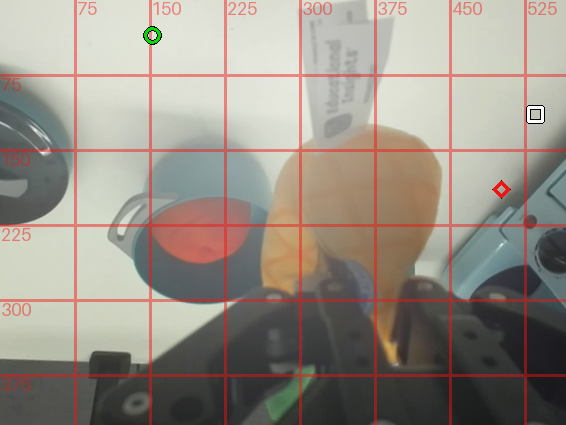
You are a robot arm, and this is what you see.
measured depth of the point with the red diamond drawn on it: 44.5 cm
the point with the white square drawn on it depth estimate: 39.0 cm
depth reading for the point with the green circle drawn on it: 28.9 cm
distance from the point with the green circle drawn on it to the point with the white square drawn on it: 32.8 cm
